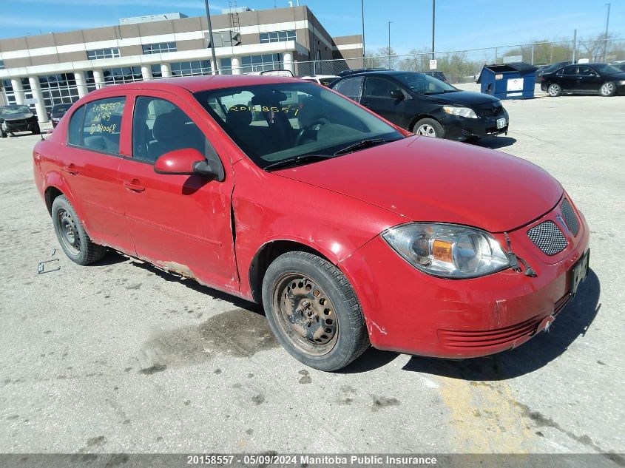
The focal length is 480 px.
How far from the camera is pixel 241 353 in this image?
308cm

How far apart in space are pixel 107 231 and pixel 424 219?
294 centimetres

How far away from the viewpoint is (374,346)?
2.53 m

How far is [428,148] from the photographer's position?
3373 mm

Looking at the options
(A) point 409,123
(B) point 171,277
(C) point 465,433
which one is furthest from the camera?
(A) point 409,123

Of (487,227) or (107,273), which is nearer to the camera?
(487,227)

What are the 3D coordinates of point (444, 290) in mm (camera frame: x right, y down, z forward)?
(619, 268, 2232)

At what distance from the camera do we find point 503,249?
90.4 inches

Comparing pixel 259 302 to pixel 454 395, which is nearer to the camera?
pixel 454 395

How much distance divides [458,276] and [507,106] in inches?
741

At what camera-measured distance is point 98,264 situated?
4.87 meters

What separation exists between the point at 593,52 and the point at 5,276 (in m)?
36.1

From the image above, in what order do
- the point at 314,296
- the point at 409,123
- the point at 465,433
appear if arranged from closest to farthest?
1. the point at 465,433
2. the point at 314,296
3. the point at 409,123

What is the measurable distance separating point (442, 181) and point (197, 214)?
1.58 metres

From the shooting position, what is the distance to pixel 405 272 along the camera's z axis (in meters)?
2.29

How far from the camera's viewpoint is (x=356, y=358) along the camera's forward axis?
8.83ft

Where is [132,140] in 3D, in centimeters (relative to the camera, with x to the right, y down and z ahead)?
(-139, -72, 366)

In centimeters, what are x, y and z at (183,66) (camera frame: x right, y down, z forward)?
(-1385, -1797, 5084)

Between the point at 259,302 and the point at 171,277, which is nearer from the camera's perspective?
the point at 259,302

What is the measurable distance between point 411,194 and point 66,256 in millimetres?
4195

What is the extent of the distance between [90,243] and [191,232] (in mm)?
1898

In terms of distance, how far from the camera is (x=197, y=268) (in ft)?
11.0

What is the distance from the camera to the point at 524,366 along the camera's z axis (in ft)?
8.95
